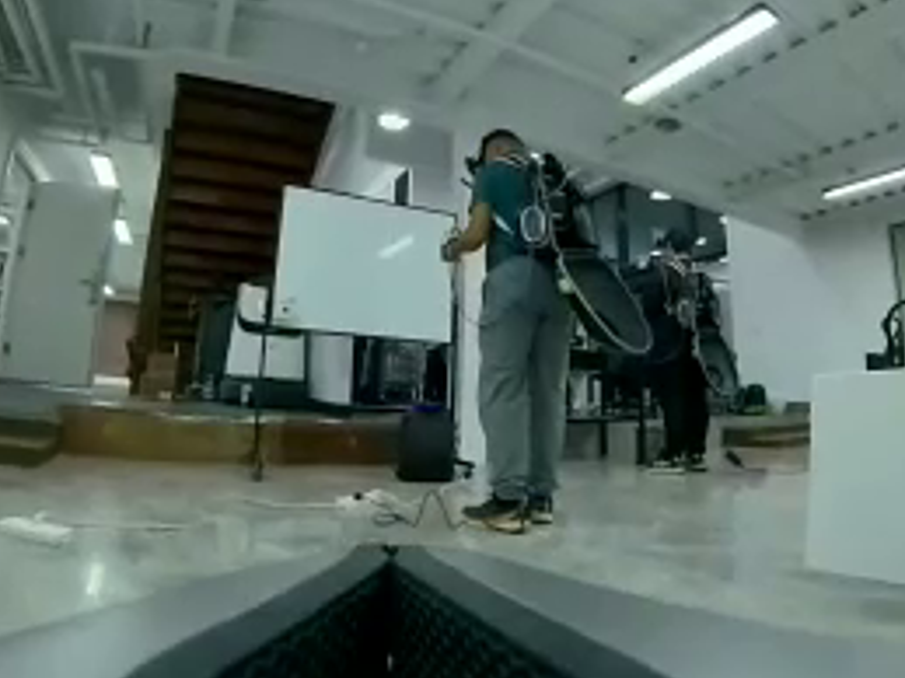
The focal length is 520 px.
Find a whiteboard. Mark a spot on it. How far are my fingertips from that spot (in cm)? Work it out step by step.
Where the fingertips would meet: pixel (424, 547), depth ~ 11.0 cm
Whiteboard: pixel (358, 267), depth ~ 311.9 cm
Forward = object depth - fingertip depth = 311.9 - 11.0 = 300.9 cm
Right of the fingertips ~ -19.0 cm
Down from the fingertips ~ -28.3 cm
Distance = sqrt(forward**2 + right**2 + down**2) = sqrt(300.9**2 + (-19.0)**2 + (-28.3)**2) = 302.8 cm
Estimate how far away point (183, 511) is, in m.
1.78
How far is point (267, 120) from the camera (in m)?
3.99
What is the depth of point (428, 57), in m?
3.54
